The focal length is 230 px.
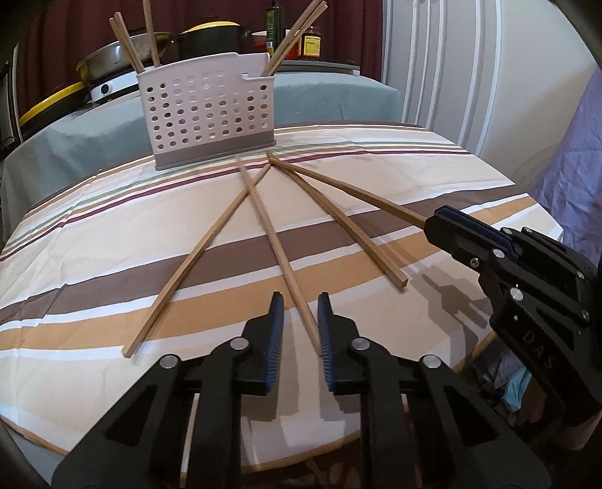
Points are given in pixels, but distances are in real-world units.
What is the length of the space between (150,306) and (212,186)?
152 mm

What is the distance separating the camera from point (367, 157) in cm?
30.1

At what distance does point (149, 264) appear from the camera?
0.150 metres

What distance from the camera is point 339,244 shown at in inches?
6.75

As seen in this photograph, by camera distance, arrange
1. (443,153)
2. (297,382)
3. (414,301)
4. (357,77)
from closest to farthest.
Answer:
(297,382)
(414,301)
(443,153)
(357,77)

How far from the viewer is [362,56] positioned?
750 millimetres

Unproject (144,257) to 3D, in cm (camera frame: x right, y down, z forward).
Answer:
(-12.6, 1.1, 15.6)

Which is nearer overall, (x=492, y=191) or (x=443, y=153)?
(x=492, y=191)

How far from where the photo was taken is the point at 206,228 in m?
0.183

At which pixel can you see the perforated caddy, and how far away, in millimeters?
(211, 113), 256 millimeters

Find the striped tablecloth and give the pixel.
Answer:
(94,241)

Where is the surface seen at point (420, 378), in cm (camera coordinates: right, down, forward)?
(4.1, 4.7, 6.2)

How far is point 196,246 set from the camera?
0.167 m

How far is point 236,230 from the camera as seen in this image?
18.1 cm

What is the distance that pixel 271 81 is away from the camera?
0.854 ft

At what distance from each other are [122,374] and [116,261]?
10.2 centimetres

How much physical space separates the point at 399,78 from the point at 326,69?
0.573m

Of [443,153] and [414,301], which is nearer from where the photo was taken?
[414,301]

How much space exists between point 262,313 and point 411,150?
368 mm
